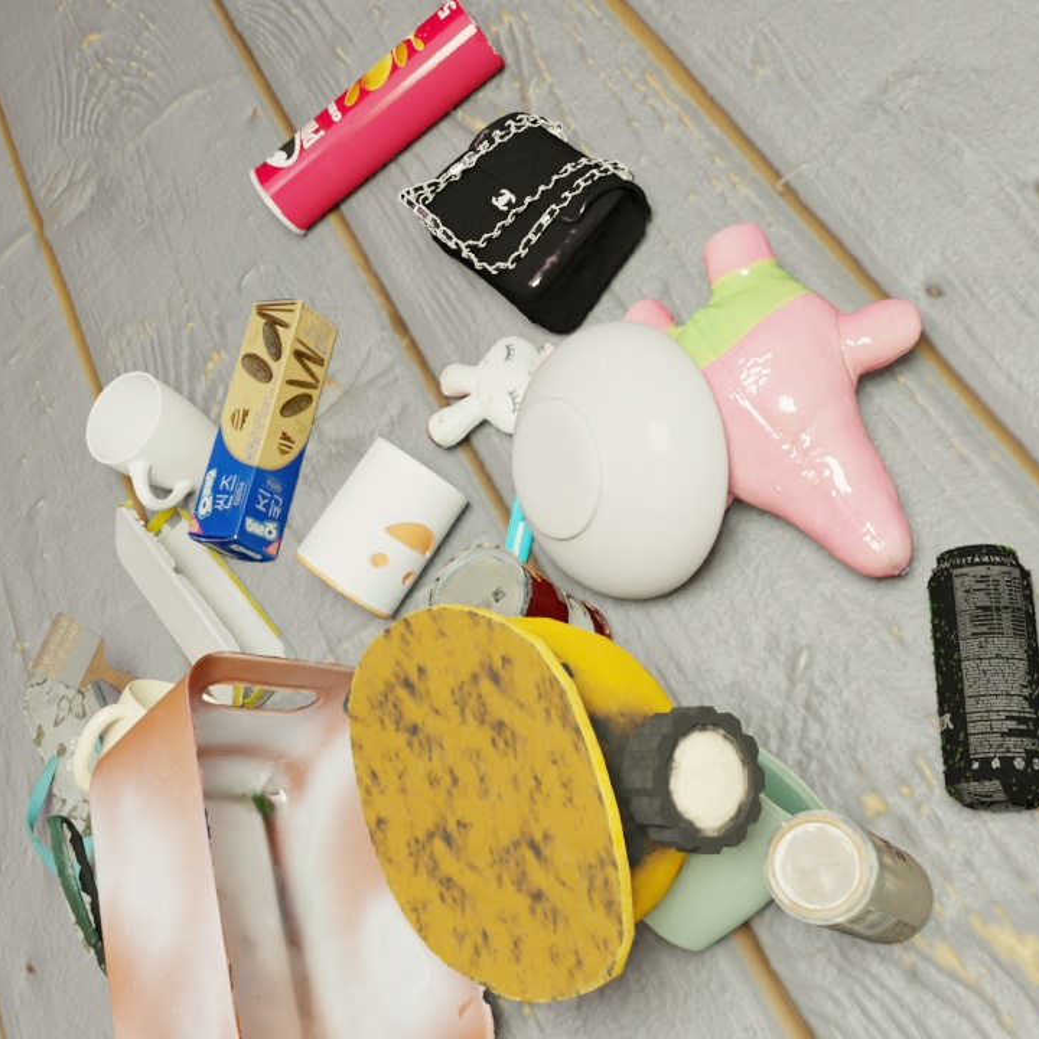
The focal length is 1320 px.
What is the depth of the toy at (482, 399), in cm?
95.7
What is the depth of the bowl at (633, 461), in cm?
82.7
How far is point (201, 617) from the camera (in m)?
1.013
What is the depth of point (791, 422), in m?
0.755
